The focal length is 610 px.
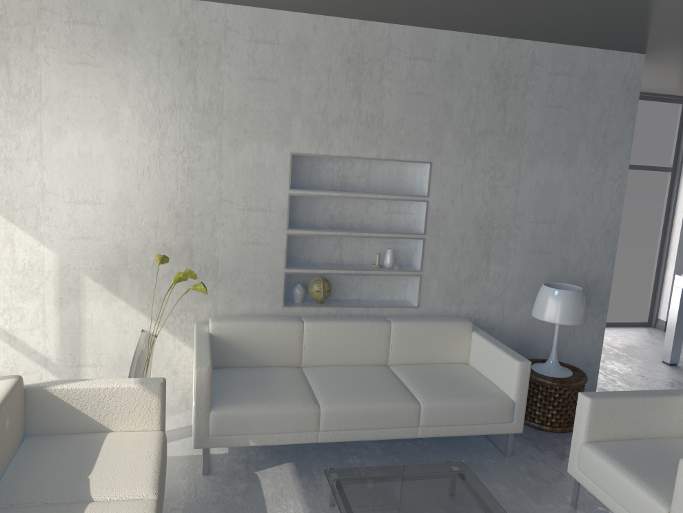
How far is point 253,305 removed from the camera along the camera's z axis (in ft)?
12.8

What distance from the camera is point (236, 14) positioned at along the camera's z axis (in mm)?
3574

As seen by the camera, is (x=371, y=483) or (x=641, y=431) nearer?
(x=371, y=483)

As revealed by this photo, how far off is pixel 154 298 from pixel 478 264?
7.08 feet

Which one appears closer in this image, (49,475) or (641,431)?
(49,475)

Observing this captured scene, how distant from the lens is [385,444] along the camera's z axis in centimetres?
365

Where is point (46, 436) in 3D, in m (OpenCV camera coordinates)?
(-1.31, 0.80, 2.70)

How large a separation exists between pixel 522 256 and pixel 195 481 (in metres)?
2.61

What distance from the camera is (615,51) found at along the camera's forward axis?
417 cm

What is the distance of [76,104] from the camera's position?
346cm

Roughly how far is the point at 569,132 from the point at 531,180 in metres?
0.42

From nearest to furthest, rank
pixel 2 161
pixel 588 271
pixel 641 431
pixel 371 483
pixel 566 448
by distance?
1. pixel 371 483
2. pixel 641 431
3. pixel 2 161
4. pixel 566 448
5. pixel 588 271

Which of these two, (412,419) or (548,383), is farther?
(548,383)

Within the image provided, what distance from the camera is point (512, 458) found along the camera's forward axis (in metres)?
3.58

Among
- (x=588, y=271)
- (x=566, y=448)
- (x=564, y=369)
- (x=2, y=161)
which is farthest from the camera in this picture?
(x=588, y=271)

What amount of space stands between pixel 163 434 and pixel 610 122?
353 centimetres

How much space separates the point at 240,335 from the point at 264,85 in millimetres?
1513

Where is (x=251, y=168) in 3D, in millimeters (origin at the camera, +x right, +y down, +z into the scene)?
(-550, -539, 3752)

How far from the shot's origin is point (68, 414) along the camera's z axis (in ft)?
9.01

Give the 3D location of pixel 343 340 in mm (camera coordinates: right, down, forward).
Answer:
(13, 530, 3834)

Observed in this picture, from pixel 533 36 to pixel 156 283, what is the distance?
2.82 metres

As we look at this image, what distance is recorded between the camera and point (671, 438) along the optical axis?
10.2ft

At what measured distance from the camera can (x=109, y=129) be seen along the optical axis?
11.6 feet
